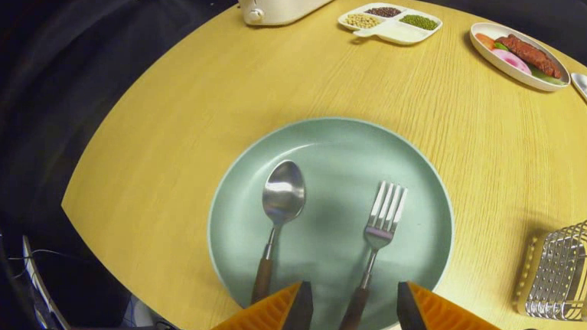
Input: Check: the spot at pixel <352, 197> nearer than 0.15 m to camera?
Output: no
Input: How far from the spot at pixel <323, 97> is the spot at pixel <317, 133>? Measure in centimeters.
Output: 7.8 cm
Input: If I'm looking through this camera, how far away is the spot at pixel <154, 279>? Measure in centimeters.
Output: 22.7 cm
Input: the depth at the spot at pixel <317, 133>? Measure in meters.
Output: 0.239 m
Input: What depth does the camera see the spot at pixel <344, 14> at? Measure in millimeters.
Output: 387 mm
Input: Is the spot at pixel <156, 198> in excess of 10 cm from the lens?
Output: yes
